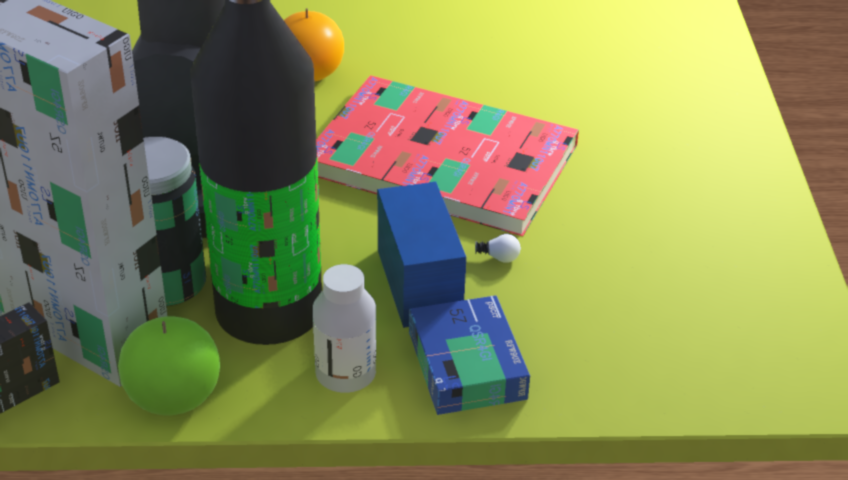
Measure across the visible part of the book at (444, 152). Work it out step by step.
True size ≈ 21.8 cm
Edge pixels: (332, 120), (553, 183)
Size in the image = √((553 − 332)² + (183 − 120)²) = 230 px
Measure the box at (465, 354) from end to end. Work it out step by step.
True size ≈ 7.6 cm
Edge pixels: (419, 362), (517, 346)
Size in the image = √((517 − 419)² + (362 − 346)²) = 99 px
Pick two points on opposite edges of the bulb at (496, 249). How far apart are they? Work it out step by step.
True size ≈ 3.7 cm
Edge pixels: (475, 249), (519, 249)
Size in the image = 519 − 475 = 44 px
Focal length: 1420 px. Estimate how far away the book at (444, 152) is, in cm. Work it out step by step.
Depth = focal length × true size ÷ size in the image = 1420 × 21.8 ÷ 230 = 134.6 cm
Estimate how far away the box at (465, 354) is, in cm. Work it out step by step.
Depth = focal length × true size ÷ size in the image = 1420 × 7.6 ÷ 99 = 109.0 cm
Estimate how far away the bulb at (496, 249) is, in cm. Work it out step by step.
Depth = focal length × true size ÷ size in the image = 1420 × 3.7 ÷ 44 = 119.4 cm
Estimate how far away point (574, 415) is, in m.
1.084
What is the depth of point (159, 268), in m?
1.081
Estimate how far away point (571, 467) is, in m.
2.123
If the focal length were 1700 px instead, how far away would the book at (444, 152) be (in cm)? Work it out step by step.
Depth = focal length × true size ÷ size in the image = 1700 × 21.8 ÷ 230 = 161.1 cm
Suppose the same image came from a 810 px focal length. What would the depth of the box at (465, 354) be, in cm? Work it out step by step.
Depth = focal length × true size ÷ size in the image = 810 × 7.6 ÷ 99 = 62.2 cm
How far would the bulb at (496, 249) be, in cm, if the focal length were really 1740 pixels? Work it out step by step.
Depth = focal length × true size ÷ size in the image = 1740 × 3.7 ÷ 44 = 146.3 cm
